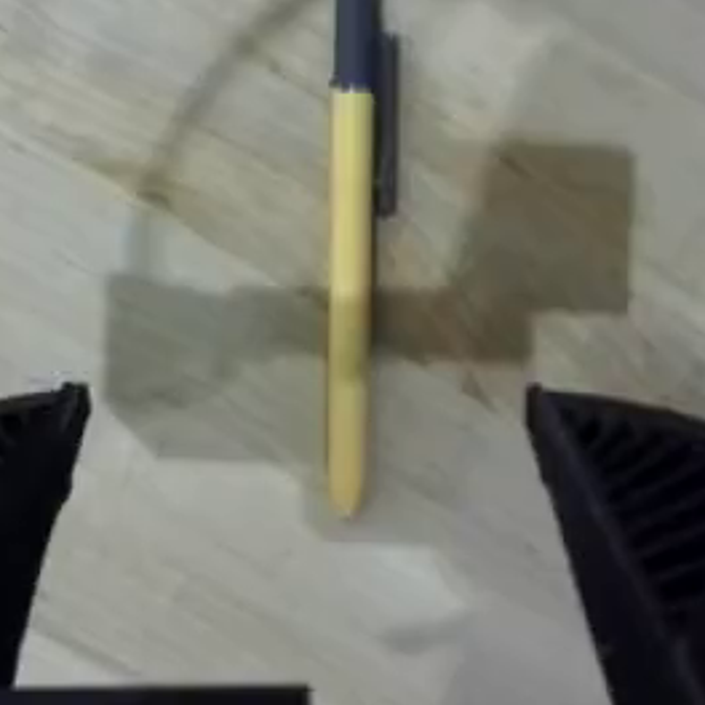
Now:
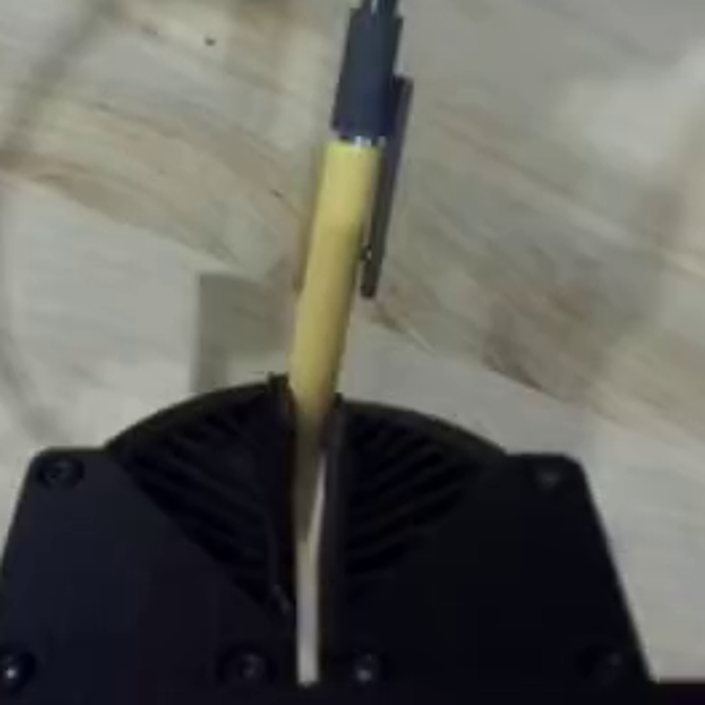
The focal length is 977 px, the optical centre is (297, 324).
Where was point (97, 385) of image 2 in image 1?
[173, 405]
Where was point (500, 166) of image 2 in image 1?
[620, 251]
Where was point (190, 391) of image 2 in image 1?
[263, 427]
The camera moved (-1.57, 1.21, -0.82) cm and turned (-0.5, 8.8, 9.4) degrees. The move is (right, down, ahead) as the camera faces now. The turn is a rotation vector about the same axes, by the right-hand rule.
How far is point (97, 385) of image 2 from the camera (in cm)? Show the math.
In image 1: (173, 405)
Lens distortion: small
Corrected for the turn = (173, 405) rotated by (0.5, -8.8, -9.4) degrees = (32, 431)
Disparity in x = 32 - 97 = -65 px
Pixels from centre = 32 - 297 = -265 px
Depth = (focal length · move right - pixels from centre · move ahead) / disparity = (977 · (-1.57) - (-265) · (-0.82)) / (-65) = (-1533.89 - 217.3) / (-65) = -1751.19 / (-65) = 26.9 cm
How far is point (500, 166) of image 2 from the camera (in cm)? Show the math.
In image 1: (620, 251)
Lens distortion: small
Corrected for the turn = (620, 251) rotated by (0.5, -8.8, -9.4) degrees = (445, 207)
Disparity in x = 445 - 500 = -55 px
Pixels from centre = 445 - 297 = 148 px
Depth = (focal length · move right - pixels from centre · move ahead) / disparity = (977 · (-1.57) - 148 · (-0.82)) / (-55) = (-1533.89 - (-121.36)) / (-55) = -1412.53 / (-55) = 25.7 cm
